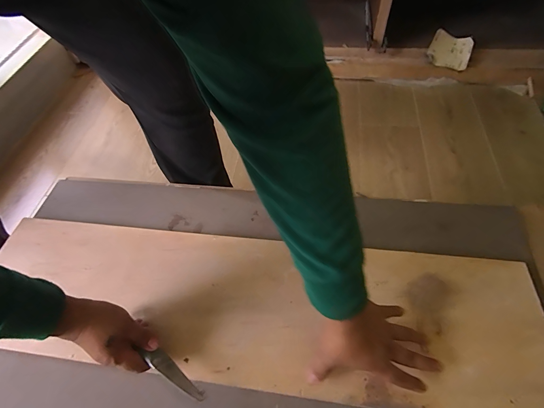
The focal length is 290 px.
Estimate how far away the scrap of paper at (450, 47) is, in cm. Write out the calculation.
Edge pixels: (429, 44), (470, 56)
Real size ≈ 16.2 cm
Size in pixels = √((470 − 429)² + (56 − 44)²) = 43 px
Distance from the camera = focal length × real size ÷ size in pixels = 290 × 16.2 ÷ 43 = 109.3 cm
